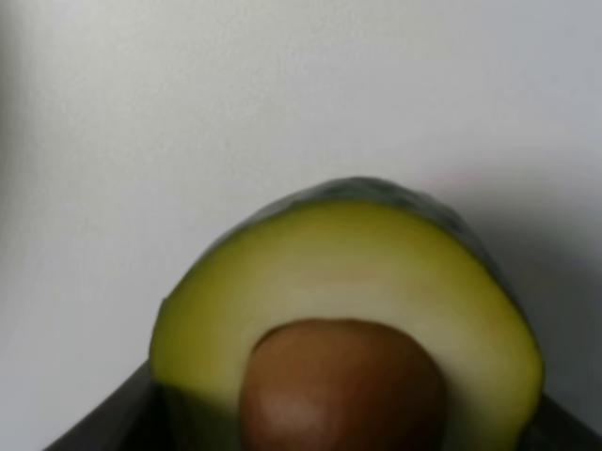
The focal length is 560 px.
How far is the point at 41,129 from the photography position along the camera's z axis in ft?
0.429

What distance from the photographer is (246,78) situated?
0.114 metres

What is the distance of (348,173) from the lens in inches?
4.53

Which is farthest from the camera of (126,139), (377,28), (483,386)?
(126,139)

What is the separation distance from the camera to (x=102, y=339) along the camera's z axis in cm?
14.5

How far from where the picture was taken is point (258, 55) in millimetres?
112

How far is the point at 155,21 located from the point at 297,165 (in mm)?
41

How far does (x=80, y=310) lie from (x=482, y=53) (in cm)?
11.0

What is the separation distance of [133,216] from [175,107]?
0.028 meters

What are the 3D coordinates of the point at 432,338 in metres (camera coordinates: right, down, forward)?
(0.019, 0.015, 0.080)

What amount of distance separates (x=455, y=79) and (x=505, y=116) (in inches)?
0.45

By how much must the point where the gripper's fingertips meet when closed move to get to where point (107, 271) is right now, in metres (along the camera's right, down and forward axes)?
(-0.051, -0.021, 0.018)

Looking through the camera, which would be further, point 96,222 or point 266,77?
point 96,222

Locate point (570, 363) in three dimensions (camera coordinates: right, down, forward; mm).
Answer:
(53, 26, 113)

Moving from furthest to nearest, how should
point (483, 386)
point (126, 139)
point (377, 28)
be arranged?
point (126, 139) > point (377, 28) > point (483, 386)

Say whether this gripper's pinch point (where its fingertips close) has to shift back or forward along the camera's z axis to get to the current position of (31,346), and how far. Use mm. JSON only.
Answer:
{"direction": "forward", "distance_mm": 32}

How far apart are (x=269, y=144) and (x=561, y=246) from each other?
6.0 centimetres

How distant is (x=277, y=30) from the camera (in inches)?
4.33

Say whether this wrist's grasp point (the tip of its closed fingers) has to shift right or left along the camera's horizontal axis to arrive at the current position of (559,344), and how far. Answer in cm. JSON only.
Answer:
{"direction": "right", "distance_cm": 4.7}

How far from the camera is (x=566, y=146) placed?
103mm

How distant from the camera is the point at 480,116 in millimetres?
105

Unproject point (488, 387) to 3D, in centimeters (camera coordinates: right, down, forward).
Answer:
(2.7, 2.2, 8.1)

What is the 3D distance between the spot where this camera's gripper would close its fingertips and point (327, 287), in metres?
0.046

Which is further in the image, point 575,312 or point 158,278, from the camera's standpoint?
point 158,278

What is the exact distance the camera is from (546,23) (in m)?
0.098

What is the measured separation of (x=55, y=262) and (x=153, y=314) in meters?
0.028
